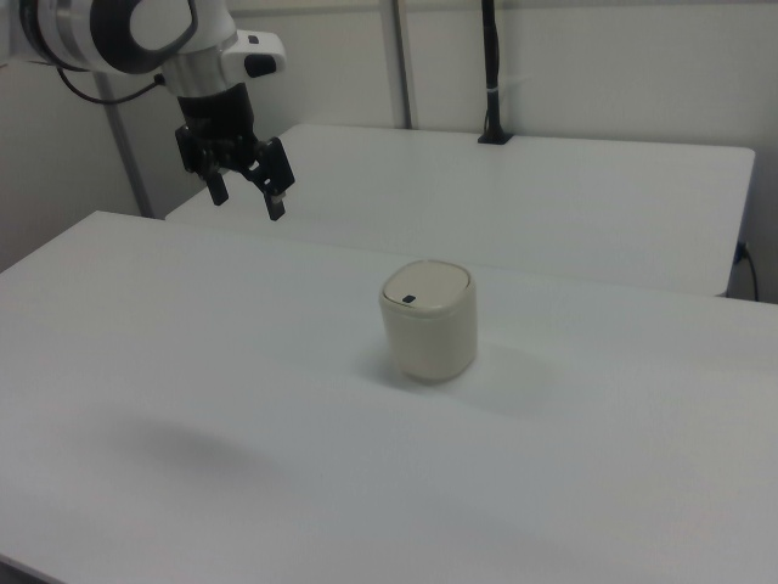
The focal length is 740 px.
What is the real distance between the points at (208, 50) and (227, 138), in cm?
10.0
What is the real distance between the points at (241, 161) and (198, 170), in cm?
9.2
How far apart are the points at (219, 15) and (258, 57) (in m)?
0.055
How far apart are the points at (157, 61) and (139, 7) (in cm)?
5.4
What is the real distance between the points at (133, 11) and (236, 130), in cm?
18.9
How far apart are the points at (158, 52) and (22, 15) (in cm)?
13.0
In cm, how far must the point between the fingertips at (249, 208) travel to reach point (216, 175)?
5.7
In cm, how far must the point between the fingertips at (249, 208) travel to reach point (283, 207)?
5.7
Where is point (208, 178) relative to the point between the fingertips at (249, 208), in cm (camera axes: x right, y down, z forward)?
-4.8, -3.6, -1.0
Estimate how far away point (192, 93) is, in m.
0.763
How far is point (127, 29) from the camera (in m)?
0.640
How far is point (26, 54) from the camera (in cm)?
69.8
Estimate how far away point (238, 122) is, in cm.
80.4
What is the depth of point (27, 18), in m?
0.671
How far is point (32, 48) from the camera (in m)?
0.692
